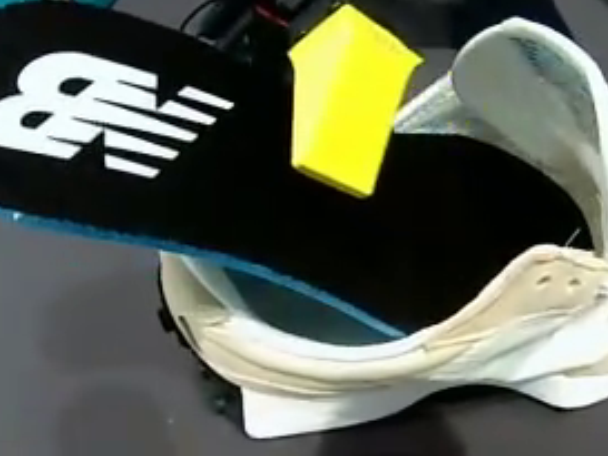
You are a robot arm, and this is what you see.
- What distance is there between the point at <92, 359> and the point at <103, 332>? Report lengths in m.
- About 0.017 metres.
- What's the distance between the point at <174, 399> and the point at <377, 359>? Report lengths in m.
- About 0.142 metres.
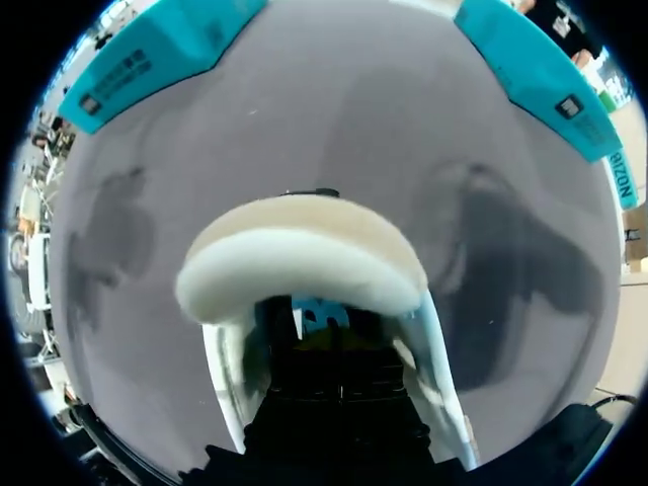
- What distance is there between the point at <511, 189> and the point at <240, 204>? Report lengths in m.
- About 0.248 metres.
- What's the distance between the point at <490, 254> and the point at <332, 103>? Report lengths in m.
- About 0.188 metres.
